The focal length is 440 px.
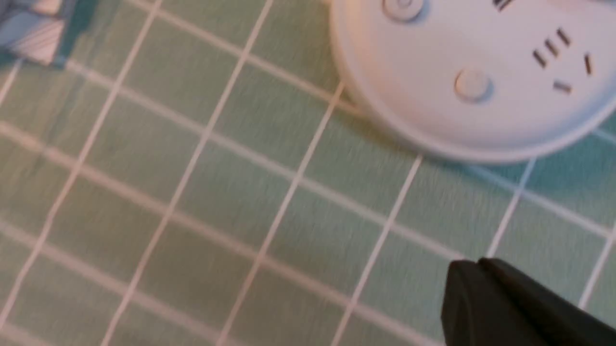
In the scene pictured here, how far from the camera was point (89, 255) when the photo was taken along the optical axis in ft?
0.667

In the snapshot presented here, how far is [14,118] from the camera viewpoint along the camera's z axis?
0.671 ft

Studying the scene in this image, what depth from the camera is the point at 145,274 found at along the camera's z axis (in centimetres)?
20.3

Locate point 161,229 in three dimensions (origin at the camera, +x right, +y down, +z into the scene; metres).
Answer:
(-0.072, 0.023, 0.204)

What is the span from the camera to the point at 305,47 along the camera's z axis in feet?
0.676

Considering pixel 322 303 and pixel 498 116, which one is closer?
pixel 498 116

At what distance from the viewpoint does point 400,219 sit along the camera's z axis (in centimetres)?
20.4

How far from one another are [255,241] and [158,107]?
0.078 metres

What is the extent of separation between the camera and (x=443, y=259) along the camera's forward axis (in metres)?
0.204

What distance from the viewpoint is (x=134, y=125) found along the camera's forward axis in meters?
0.205

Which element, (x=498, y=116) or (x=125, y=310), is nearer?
(x=498, y=116)

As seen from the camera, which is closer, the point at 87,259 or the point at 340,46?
the point at 340,46

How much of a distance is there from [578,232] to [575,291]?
0.090 ft

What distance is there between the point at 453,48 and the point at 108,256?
17.7cm

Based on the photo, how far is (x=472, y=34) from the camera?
6.90 inches

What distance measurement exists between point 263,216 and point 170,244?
0.045m

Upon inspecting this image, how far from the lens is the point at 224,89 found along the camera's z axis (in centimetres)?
20.6

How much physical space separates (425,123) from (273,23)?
0.088 metres

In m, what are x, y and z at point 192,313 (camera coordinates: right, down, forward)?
(-0.058, 0.062, 0.203)

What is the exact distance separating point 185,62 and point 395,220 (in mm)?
124

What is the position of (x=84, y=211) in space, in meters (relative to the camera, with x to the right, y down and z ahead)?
(-0.108, 0.014, 0.204)
